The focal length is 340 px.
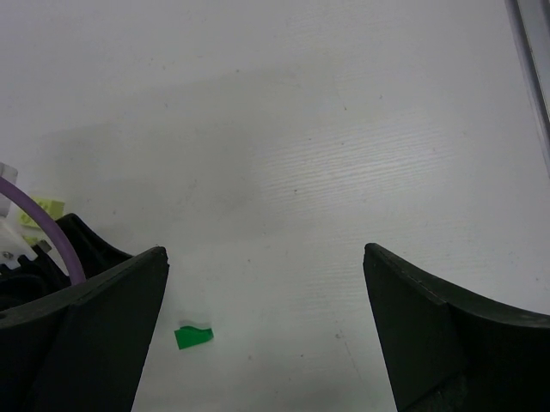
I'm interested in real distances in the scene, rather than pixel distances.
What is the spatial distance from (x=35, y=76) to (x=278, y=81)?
28.9 cm

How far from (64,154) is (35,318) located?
37.0cm

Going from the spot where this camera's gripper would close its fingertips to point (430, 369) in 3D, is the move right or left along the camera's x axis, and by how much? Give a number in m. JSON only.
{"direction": "right", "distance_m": 0.044}

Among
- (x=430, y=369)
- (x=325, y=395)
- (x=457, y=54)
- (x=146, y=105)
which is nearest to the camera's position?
(x=430, y=369)

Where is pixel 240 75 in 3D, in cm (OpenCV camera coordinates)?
(-3.9, -14.3, 36.6)

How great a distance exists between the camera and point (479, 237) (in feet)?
1.047

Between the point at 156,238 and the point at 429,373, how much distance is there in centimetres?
31.8

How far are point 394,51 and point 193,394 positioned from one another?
403 millimetres

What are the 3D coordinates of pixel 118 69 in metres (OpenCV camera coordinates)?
(-0.181, -0.159, 0.384)

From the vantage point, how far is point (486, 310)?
7.5 cm

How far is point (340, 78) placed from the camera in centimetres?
35.2

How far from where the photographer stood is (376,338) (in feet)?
1.049

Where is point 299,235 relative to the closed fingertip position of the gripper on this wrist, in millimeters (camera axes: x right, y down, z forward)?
(28, 8, 190)

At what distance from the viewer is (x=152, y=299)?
131 millimetres

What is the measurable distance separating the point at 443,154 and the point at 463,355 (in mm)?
302

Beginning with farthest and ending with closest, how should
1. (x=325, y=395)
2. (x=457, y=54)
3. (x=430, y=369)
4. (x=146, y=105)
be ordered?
(x=146, y=105) > (x=457, y=54) > (x=325, y=395) > (x=430, y=369)

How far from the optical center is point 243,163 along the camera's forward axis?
1.162ft

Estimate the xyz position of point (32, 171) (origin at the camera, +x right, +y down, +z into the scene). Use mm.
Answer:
(-279, -42, 383)

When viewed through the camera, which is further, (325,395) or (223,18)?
(223,18)

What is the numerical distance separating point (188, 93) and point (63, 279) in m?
0.229

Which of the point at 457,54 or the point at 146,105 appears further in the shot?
the point at 146,105

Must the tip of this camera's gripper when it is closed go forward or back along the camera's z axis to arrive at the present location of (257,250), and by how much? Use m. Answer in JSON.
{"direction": "forward", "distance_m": 0.194}

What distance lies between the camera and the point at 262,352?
0.331m

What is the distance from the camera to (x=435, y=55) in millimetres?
344

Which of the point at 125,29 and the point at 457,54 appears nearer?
the point at 457,54

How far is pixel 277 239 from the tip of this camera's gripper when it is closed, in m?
0.193

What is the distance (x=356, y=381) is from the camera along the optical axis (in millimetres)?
318
